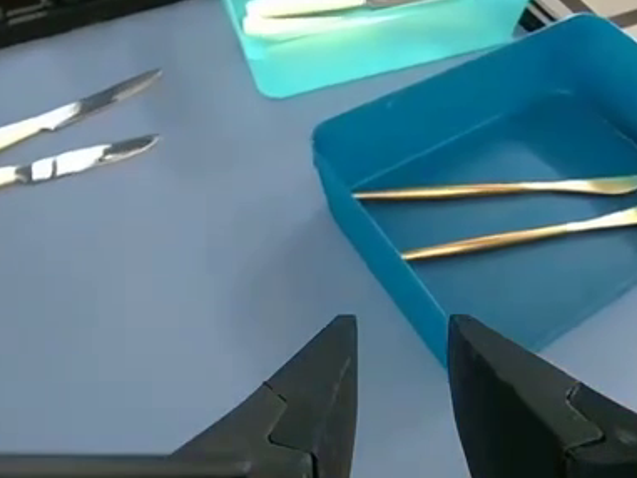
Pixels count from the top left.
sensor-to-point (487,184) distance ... 39.1 cm
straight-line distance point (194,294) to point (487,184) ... 21.9 cm
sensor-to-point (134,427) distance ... 31.1 cm
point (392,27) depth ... 42.9 cm
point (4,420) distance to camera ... 31.7 cm
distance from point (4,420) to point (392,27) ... 37.5 cm
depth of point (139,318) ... 34.8 cm
